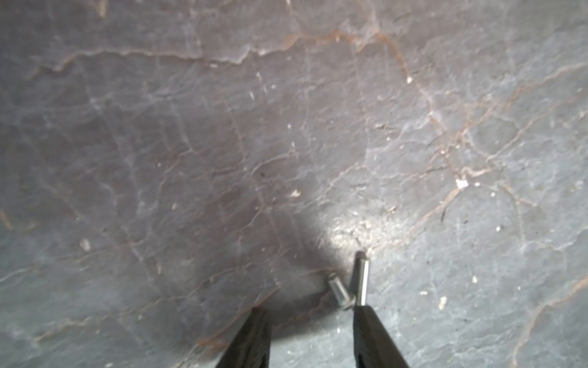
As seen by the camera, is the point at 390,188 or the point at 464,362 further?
the point at 464,362

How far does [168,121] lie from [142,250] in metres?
0.042

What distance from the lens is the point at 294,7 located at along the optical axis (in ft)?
0.249

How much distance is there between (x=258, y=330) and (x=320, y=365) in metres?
0.047

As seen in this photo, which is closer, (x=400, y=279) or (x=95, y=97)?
(x=95, y=97)

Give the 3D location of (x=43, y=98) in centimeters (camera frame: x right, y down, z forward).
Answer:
(-7.0, -2.2, 7.2)

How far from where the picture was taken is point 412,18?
8.2cm

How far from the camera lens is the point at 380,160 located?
91 mm

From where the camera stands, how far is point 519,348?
127 millimetres

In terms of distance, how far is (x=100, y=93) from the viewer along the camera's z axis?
7.4 centimetres

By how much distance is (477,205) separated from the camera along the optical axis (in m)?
0.102

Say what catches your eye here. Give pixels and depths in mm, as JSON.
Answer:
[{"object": "short screw", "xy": [338, 291], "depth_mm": 101}, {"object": "desktop", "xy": [146, 144], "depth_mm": 78}, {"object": "longer screw", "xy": [361, 281], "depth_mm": 101}]

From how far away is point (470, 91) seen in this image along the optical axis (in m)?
0.091

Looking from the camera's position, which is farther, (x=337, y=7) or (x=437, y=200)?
(x=437, y=200)

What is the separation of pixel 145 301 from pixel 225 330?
0.031 metres

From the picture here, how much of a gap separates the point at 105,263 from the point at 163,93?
0.057 m

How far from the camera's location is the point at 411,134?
9.1cm

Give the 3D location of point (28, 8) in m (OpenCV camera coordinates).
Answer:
(-0.069, -0.043, 0.067)
